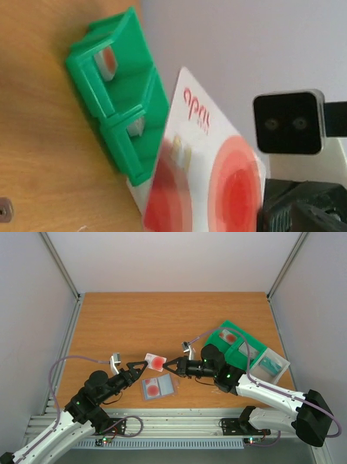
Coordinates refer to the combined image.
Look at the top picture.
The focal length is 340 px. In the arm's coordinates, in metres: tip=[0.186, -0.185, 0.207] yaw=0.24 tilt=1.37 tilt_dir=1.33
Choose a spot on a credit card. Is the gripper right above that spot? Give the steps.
Credit card: at (211, 180)
Going straight down, the gripper lands at: (128, 223)
Error right in the image ≈ 0.026 m
Error up in the image ≈ 0.019 m
Image right, in the arm's axes = (cos(yaw), sin(yaw)) = (cos(0.24), sin(0.24)) = (0.971, 0.238)
Image up, in the arm's axes = (-sin(yaw), cos(yaw)) = (-0.238, 0.971)
Move = error right × image right + error up × image up = 0.026 × (0.971, 0.238) + 0.019 × (-0.238, 0.971) = (0.021, 0.025) m
Goal = tip + move = (0.186, -0.185) + (0.021, 0.025) = (0.207, -0.160) m
Distance to move = √(0.021² + 0.025²) = 0.033 m
Lined up (within 0.02 m)? 0.033 ≥ 0.02, so no
